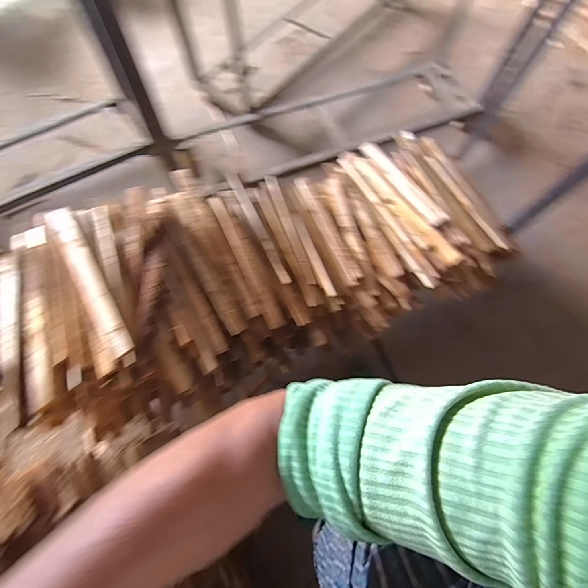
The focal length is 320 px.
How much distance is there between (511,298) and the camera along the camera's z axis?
4.952 feet

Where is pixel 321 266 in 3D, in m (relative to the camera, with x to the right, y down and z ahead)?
(0.096, -0.096, 1.090)

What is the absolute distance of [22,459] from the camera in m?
1.167

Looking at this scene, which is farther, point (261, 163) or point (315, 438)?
point (261, 163)

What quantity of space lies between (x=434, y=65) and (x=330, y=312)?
81.34 inches

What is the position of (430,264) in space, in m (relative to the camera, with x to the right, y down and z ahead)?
(0.482, -0.106, 1.120)

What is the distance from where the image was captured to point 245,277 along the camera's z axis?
1.011 meters

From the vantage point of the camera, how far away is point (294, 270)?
1077 millimetres

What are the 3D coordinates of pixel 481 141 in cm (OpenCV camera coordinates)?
(108.4, -87.8, 182.9)

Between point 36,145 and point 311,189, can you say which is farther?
point 36,145

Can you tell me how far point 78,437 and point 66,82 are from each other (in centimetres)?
215.8

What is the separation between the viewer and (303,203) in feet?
4.163

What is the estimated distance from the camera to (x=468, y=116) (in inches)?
72.85

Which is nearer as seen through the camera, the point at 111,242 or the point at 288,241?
the point at 111,242

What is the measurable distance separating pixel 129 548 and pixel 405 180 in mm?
1381

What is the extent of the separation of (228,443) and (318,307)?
89.1 cm

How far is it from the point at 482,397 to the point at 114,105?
222.4 cm

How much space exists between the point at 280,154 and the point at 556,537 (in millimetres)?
1961

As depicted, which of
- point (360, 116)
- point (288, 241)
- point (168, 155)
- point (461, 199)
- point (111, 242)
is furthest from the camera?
point (360, 116)

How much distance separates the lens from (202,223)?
1047 mm

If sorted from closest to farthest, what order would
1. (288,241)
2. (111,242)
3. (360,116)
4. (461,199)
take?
1. (111,242)
2. (288,241)
3. (461,199)
4. (360,116)

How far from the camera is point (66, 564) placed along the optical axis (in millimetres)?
141

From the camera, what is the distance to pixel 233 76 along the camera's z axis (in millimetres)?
2026
